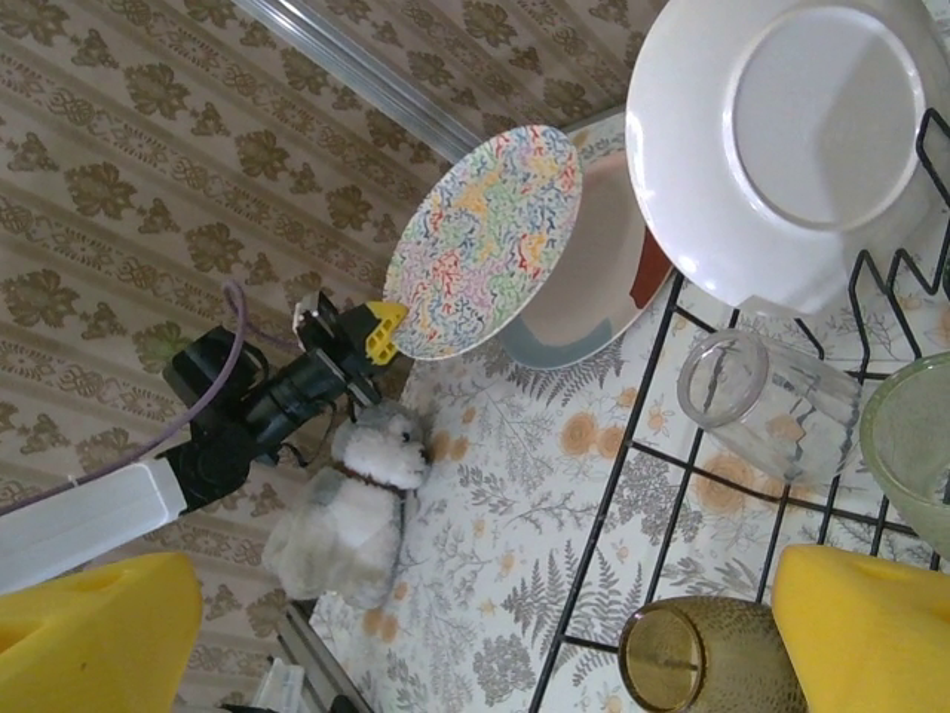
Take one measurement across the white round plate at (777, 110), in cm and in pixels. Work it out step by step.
Physical span ≈ 15.3 cm
Opposite edges: (628, 158), (916, 158)
Span in pixels = 916 - 628 = 288 px
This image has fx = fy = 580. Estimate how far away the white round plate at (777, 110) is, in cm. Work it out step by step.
Distance = focal length · physical span / span in pixels = 580 · 15.3 / 288 = 30.8 cm
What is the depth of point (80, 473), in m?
0.672
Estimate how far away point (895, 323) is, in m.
0.347
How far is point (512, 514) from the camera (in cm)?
53.8
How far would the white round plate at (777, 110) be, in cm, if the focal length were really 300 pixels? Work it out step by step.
Distance = focal length · physical span / span in pixels = 300 · 15.3 / 288 = 15.9 cm
